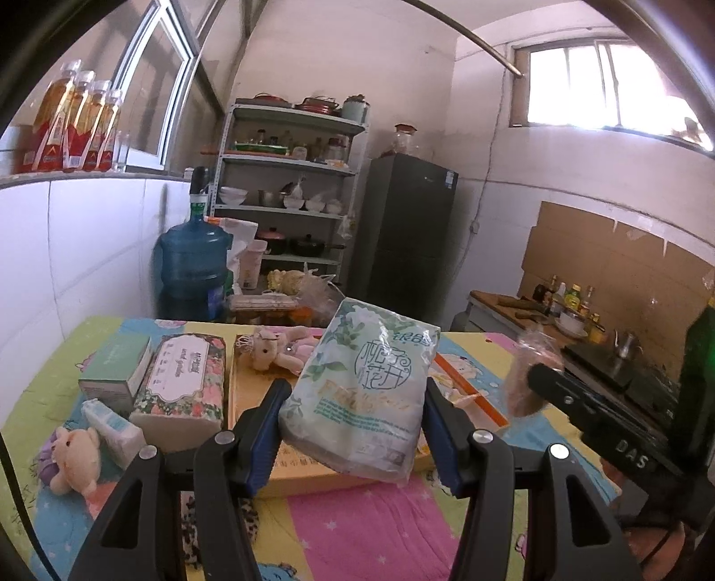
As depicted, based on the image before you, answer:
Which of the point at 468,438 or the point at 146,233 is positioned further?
the point at 146,233

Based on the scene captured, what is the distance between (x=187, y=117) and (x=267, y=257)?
1.143 metres

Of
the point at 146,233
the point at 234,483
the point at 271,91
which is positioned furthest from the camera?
the point at 271,91

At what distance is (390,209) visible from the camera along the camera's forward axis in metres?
1.809

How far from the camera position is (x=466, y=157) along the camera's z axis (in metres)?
1.915

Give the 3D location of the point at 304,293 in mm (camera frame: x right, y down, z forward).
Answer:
(-207, -77, 1136)

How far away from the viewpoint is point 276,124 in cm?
171.0

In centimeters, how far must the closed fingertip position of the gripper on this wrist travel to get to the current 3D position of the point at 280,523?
14.6

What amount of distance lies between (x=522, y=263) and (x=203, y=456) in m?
1.864

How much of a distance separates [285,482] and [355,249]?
6.937ft

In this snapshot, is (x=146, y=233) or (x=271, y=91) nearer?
(x=146, y=233)

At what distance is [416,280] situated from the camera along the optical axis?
2.098m

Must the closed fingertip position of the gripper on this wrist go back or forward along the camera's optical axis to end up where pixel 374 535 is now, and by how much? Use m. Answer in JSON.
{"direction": "forward", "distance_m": 0.035}

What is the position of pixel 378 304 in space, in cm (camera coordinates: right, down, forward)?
(18.1, -6.2, 206.4)

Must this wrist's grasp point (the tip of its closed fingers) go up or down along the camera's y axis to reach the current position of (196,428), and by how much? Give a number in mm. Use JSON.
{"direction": "down", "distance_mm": 60}

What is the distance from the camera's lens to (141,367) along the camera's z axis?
20.2 centimetres

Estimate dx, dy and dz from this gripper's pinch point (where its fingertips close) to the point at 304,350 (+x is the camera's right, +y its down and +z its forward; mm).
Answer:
(-64, 14, 216)

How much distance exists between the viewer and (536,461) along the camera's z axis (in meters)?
0.063

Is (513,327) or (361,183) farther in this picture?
(361,183)

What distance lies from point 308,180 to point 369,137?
2.208ft

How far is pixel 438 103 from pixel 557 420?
2817 millimetres

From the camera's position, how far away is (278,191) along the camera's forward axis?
1928 millimetres

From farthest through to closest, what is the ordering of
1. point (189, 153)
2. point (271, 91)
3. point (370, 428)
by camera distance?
point (271, 91)
point (189, 153)
point (370, 428)

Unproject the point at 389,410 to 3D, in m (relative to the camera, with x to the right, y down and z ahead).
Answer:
(0.013, 0.037, 0.098)

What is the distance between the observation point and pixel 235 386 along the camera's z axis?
29.4cm

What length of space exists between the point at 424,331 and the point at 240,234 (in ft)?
4.123

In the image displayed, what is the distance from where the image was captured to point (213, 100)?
1217 mm
